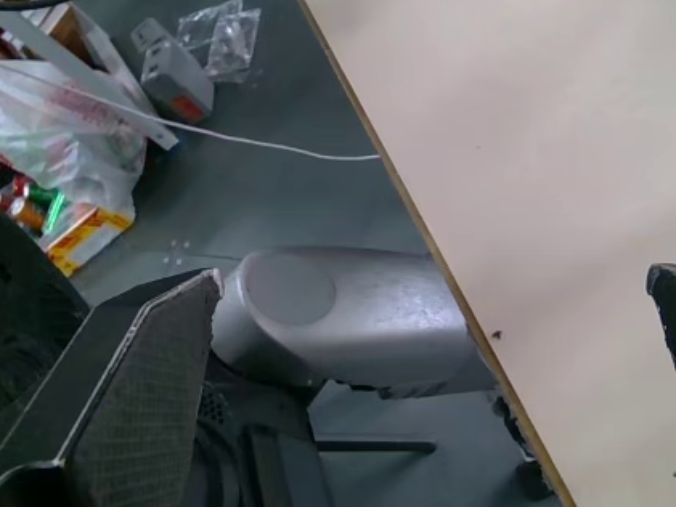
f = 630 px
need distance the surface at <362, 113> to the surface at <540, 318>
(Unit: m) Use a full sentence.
As the crow flies, the surface at <362, 113> to the surface at <540, 318> is 0.149 m.
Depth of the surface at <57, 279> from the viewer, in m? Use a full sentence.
The surface at <57, 279> has a depth from the camera of 0.205 m.
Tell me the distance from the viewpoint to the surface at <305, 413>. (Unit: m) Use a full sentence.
From where the picture was taken, the surface at <305, 413> is about 0.367 m away.
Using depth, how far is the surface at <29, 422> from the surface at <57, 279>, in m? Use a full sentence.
The Euclidean distance from the surface at <29, 422> to the surface at <57, 279> measures 0.151 m.
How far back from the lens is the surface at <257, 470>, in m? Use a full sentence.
From where the picture was taken, the surface at <257, 470> is about 0.296 m away.
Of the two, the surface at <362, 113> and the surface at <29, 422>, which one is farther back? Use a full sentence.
As for the surface at <362, 113> and the surface at <29, 422>, the farther away is the surface at <362, 113>.
